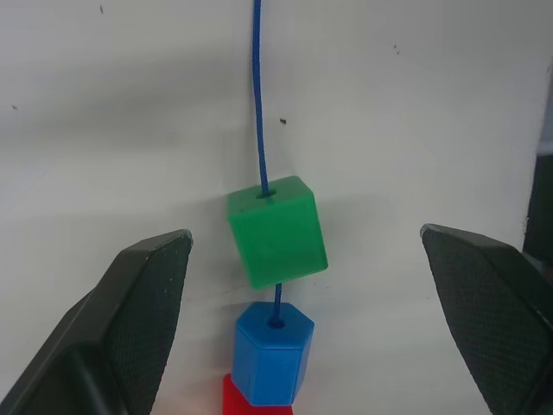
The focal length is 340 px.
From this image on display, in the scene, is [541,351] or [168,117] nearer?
[541,351]

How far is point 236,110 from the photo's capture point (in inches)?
4.82

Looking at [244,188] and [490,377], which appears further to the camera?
[244,188]

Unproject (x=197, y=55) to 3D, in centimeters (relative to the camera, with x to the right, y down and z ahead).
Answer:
(-2.7, -5.1, 11.5)

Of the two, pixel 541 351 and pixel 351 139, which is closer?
pixel 541 351

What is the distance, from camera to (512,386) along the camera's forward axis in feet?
0.214

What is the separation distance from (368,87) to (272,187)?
0.052 metres

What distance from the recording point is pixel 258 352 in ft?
0.425

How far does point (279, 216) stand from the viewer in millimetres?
110

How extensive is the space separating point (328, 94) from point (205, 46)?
0.046 meters

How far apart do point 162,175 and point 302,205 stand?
55 mm

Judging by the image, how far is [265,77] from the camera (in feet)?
0.393

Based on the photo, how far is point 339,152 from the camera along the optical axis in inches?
5.19

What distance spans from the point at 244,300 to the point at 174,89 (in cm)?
9.1

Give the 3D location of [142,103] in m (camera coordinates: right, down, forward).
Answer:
(-0.046, -0.036, 0.117)

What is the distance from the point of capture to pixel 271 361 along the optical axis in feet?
0.431

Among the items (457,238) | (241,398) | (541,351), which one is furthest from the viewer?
(241,398)

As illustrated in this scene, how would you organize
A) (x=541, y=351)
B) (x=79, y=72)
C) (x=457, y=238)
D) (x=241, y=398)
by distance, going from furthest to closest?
(x=241, y=398)
(x=79, y=72)
(x=457, y=238)
(x=541, y=351)

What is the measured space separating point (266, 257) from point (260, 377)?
54 mm

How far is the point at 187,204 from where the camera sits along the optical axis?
131 millimetres

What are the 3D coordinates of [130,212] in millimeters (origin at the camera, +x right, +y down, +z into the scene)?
(-56, 2, 129)

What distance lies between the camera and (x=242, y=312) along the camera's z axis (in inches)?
6.07

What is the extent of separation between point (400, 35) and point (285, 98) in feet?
0.156
